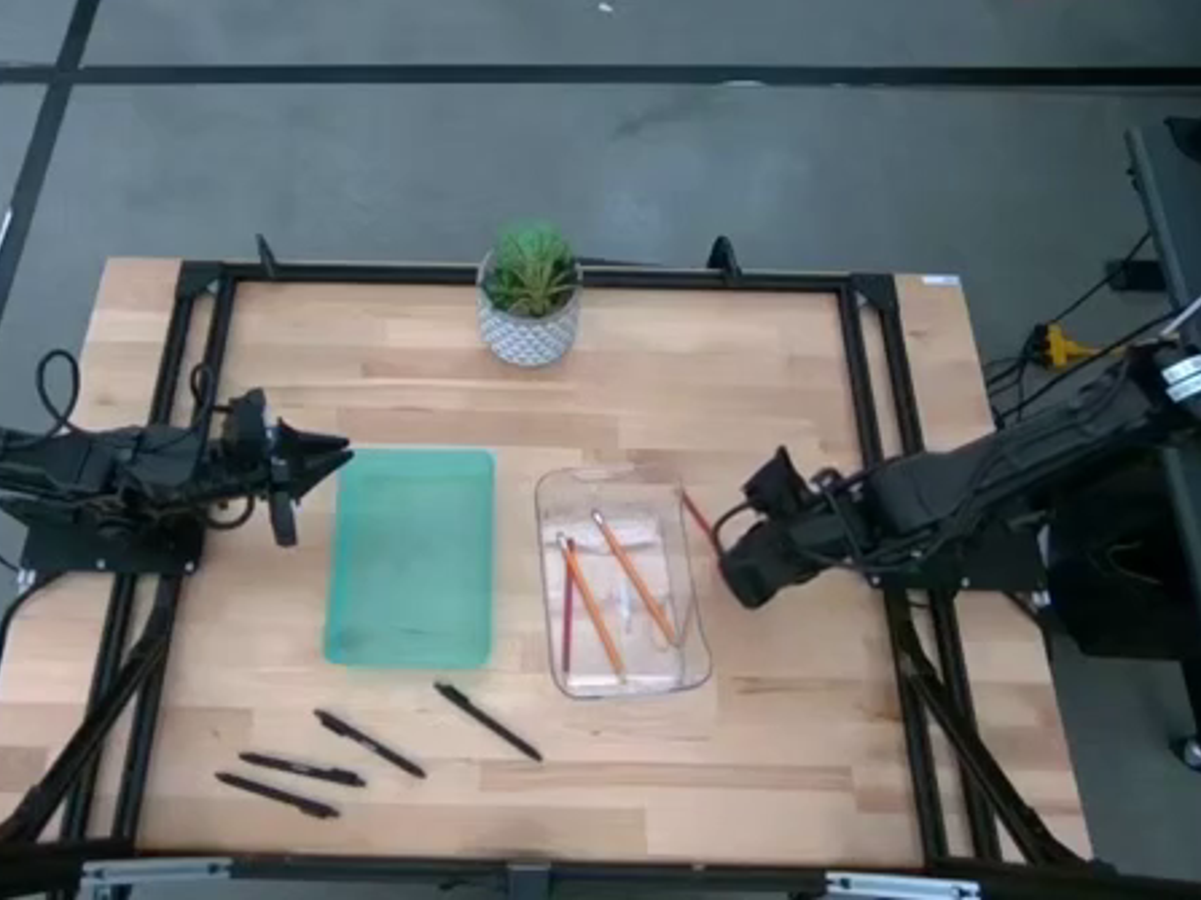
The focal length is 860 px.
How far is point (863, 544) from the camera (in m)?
0.766
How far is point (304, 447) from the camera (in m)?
0.923
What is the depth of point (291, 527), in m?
0.843
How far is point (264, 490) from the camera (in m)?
0.889
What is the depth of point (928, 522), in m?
0.733
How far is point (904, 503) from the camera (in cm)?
74.4
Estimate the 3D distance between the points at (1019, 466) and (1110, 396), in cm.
8.8
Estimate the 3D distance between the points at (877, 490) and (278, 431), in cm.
60.0
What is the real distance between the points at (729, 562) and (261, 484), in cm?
48.7
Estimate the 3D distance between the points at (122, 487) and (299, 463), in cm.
16.8
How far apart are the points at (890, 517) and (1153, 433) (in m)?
0.218
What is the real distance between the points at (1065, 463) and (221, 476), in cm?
81.5
